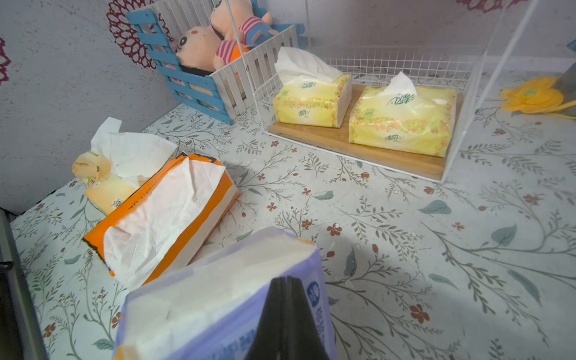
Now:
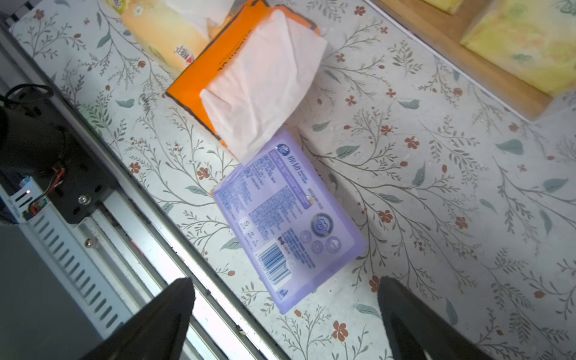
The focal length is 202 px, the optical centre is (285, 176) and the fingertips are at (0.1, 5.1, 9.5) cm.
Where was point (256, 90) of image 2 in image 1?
[157, 216]
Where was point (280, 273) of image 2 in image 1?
out of view
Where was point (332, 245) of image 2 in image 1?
out of view
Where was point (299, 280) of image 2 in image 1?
out of view
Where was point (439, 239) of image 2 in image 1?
[398, 348]
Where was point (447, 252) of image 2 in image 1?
out of view
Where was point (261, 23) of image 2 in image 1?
[173, 168]
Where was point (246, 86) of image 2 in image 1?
[150, 215]
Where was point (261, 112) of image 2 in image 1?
[157, 234]
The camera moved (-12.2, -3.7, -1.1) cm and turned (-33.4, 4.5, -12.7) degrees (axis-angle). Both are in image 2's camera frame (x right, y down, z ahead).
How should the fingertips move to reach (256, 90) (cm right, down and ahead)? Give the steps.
Same point in image 1: (157, 216)
Lens distortion: small
Without the rotation = (157, 216) rotated by (33.4, -4.5, 12.7) degrees = (126, 55)
Shift in x = 126 - 256 = -130 px
Pixels from centre = 126 - 285 = -159 px
Depth = (focal length * move right - pixels from centre * move ahead) / shift = (202 * (-12.2) - (-159) * (-1.1)) / (-130) = (-2464.4 - 174.9) / (-130) = -2639.3 / (-130) = 20.3 cm
Right of the camera ~ -2.9 cm
Down from the camera ~ -8.1 cm
From the fingertips = (right, down, depth) - fingertips = (-2.9, -8.1, 20.3) - (0.1, 5.1, 9.5) = (-3.0, -13.2, 10.8) cm
Is that point where the fingertips would close? no
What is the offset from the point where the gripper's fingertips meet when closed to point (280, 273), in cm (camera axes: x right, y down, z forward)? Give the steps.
Same point in image 1: out of view, so can't triangulate
Estimated depth ~ 18.6 cm
Right of the camera ~ -0.5 cm
Down from the camera ~ 8.3 cm
From the fingertips = (right, down, depth) - fingertips = (-0.5, 8.3, 18.6) - (0.1, 5.1, 9.5) = (-0.6, 3.2, 9.1) cm
Is that point where the fingertips would close? no
